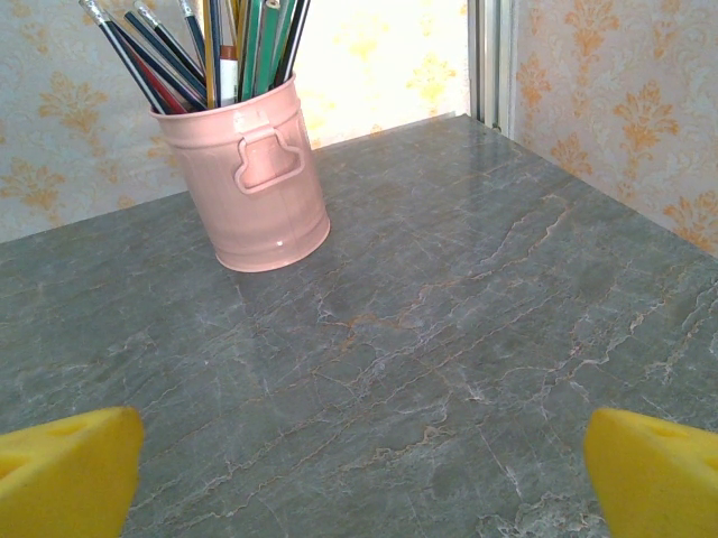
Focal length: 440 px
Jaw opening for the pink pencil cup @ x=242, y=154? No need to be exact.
I'd put it at 8 centimetres.

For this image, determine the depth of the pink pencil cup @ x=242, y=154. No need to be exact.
26 centimetres or so.

